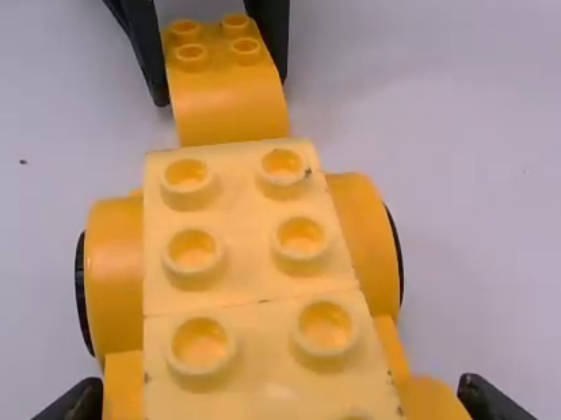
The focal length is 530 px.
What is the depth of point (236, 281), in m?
0.079
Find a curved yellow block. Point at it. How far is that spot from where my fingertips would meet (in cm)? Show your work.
Where the fingertips would meet: pixel (284, 407), depth ≈ 9.5 cm
Curved yellow block: pixel (114, 225), depth ≈ 9.5 cm
Forward = object depth - fingertip depth = 9.5 - 9.5 = 0.0 cm
Right of the fingertips ≈ -3.1 cm
Down from the fingertips ≈ -3.2 cm
Total distance = √(forward² + right² + down²) = √(0.0² + (-3.1)² + (-3.2)²) = 4.5 cm
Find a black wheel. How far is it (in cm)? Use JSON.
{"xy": [79, 252], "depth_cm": 10.0}
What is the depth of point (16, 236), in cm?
13.8
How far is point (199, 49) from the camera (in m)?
0.157
